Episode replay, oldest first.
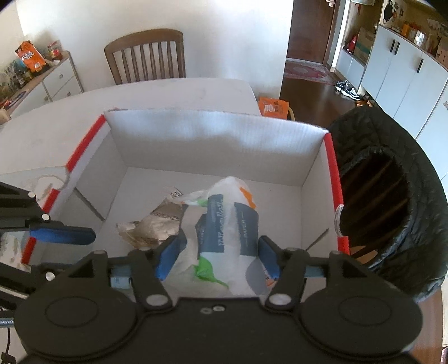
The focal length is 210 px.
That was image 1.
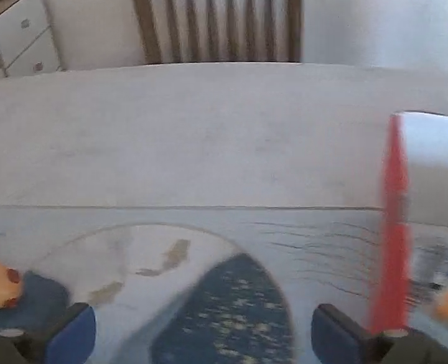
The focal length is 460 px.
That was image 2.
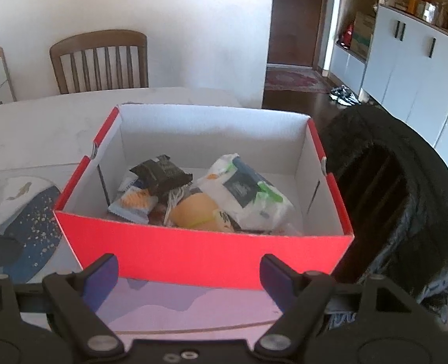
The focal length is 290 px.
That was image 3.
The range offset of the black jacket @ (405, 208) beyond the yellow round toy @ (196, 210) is 6.4 inches.
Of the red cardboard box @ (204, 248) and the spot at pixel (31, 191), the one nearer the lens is the red cardboard box @ (204, 248).
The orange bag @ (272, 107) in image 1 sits 42.4 inches from the camera.
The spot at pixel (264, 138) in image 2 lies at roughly 19.6 inches from the camera.
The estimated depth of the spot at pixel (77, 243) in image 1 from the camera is 5.6 inches.
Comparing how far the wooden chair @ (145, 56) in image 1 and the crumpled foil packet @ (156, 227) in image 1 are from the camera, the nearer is the crumpled foil packet.
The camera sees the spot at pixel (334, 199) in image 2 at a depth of 16.5 inches.
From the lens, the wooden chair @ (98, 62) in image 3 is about 45.9 inches away.
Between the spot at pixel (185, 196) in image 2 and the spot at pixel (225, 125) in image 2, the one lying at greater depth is the spot at pixel (225, 125) in image 2.
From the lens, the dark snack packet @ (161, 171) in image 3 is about 13.3 inches away.
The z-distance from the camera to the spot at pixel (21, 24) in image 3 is 37.4 inches.
